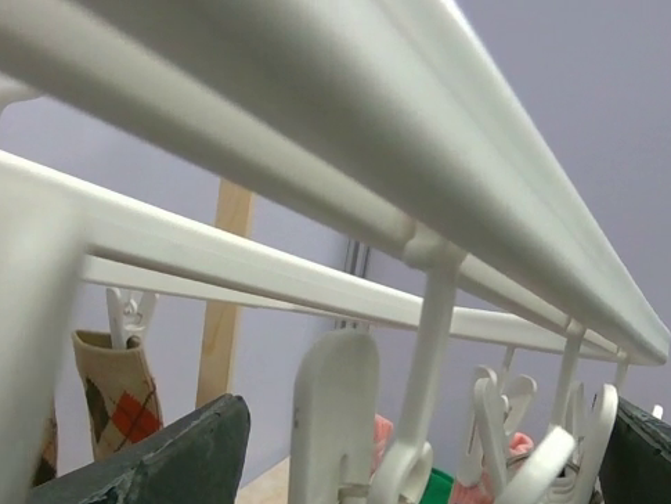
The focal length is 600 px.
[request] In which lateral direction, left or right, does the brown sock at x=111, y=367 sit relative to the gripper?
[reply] left
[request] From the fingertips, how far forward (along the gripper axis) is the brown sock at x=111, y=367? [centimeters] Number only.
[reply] 13.9
